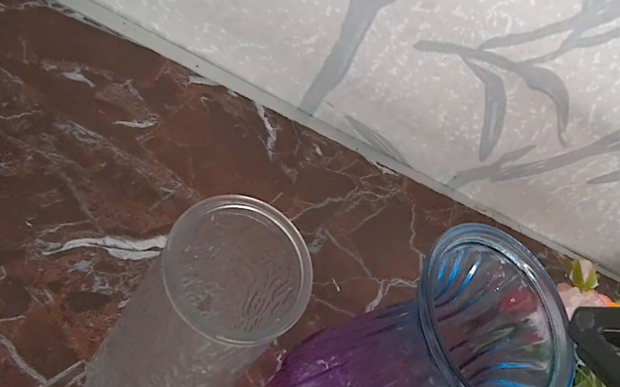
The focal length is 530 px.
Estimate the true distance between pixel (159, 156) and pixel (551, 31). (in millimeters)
It's about 375 millimeters.

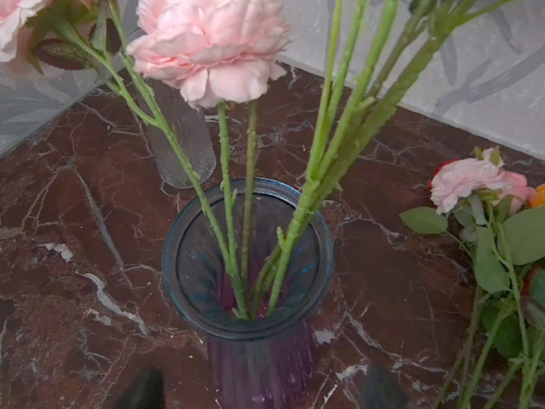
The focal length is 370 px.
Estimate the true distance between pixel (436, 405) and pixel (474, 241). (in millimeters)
It's about 168 millimeters.

